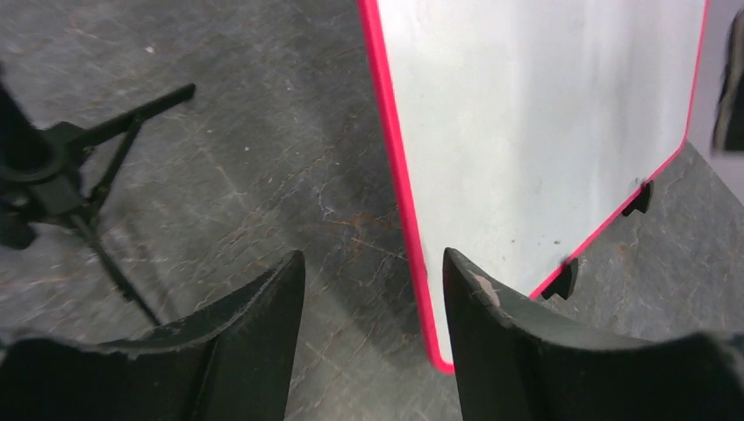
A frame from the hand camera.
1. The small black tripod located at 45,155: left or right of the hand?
From what I can see, left.
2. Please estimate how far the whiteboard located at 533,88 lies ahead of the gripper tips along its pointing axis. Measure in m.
It's 0.101 meters.
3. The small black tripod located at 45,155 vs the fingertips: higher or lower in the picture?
In the picture, the small black tripod located at 45,155 appears higher than the fingertips.
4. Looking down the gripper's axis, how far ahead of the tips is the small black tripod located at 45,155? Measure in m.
Still 0.025 meters.
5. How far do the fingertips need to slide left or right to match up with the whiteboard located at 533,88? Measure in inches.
3.4 inches right to line up with the whiteboard located at 533,88.
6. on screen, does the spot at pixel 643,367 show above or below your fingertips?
In the frame, the spot at pixel 643,367 is below the fingertips.
